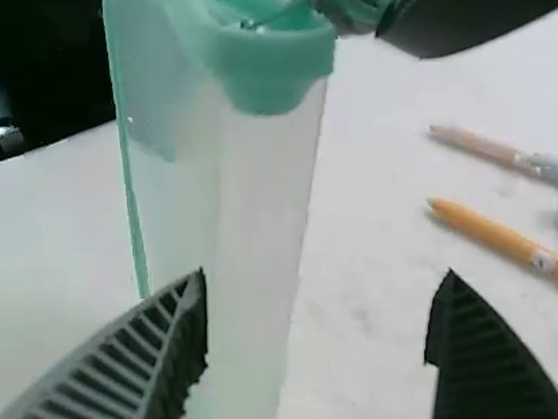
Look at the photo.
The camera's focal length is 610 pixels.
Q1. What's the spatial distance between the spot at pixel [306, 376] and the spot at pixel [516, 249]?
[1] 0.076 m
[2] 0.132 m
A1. 2

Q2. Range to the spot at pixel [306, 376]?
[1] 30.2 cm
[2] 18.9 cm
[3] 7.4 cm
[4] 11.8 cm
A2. 1

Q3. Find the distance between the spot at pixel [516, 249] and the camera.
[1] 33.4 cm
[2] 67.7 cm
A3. 1

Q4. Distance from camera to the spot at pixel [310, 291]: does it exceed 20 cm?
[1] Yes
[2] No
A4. 1

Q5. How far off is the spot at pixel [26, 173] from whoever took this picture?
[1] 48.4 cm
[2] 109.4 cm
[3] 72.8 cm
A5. 1

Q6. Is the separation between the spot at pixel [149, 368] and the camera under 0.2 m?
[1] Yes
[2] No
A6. 1

